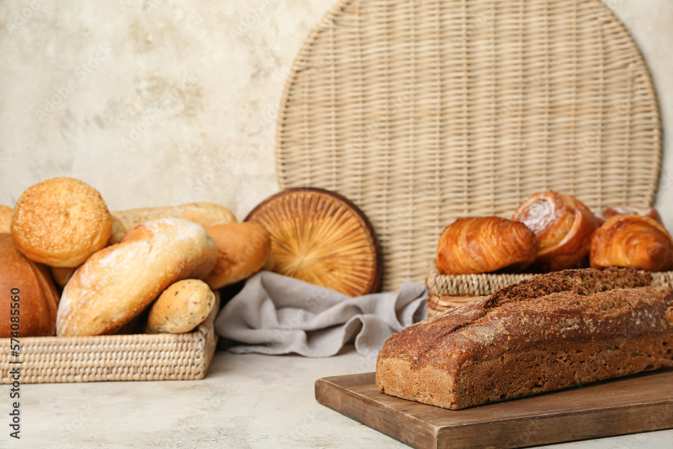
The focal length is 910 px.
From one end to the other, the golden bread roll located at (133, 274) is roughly 19.0 cm.
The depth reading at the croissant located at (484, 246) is 105.4 cm.
